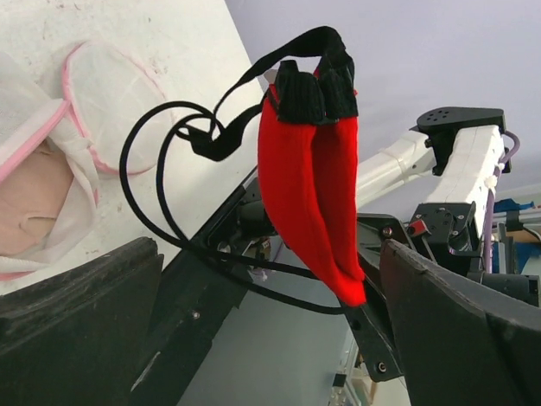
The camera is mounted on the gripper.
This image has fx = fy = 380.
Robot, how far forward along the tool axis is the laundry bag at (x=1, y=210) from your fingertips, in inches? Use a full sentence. Along the tool axis, the laundry bag at (x=1, y=210) sits beyond the tool tip by 3.8 inches.
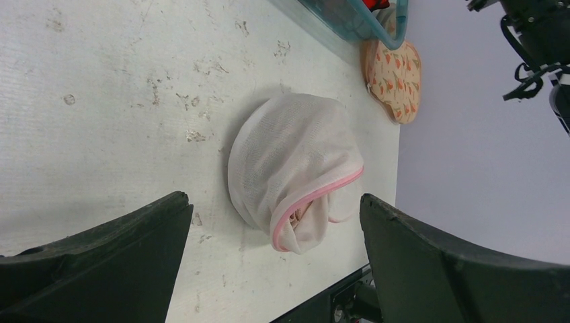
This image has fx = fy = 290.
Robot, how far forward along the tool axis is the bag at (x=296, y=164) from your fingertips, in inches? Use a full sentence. Along the tool axis, the bag at (x=296, y=164) sits beyond the tool tip by 3.1 inches.
